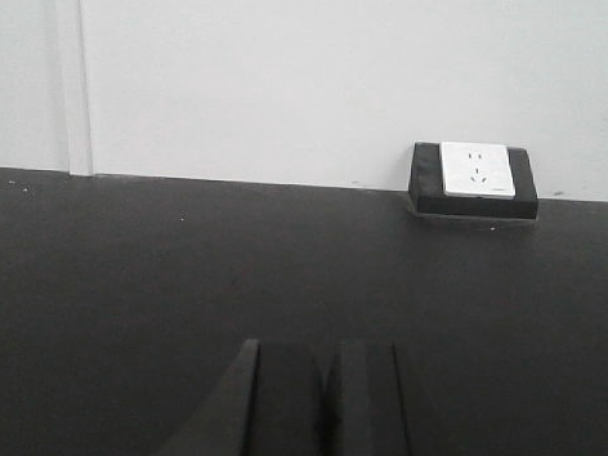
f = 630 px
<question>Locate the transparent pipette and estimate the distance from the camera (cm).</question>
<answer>No transparent pipette in view</answer>
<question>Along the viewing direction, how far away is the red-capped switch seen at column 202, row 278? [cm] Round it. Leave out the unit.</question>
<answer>No red-capped switch in view</answer>
